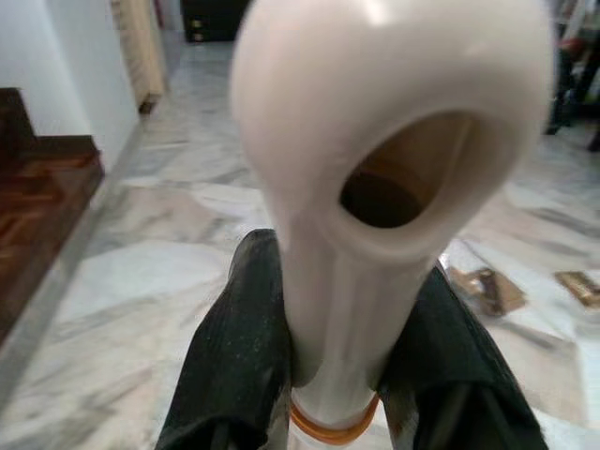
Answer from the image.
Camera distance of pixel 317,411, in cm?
About 8.2 centimetres.
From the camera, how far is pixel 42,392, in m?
About 0.823 metres.
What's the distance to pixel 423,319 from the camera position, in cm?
About 6.4 centimetres.
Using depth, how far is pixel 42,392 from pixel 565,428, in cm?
About 111.2 centimetres.
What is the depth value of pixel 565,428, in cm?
About 79.1 centimetres.
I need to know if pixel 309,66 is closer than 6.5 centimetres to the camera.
Yes.
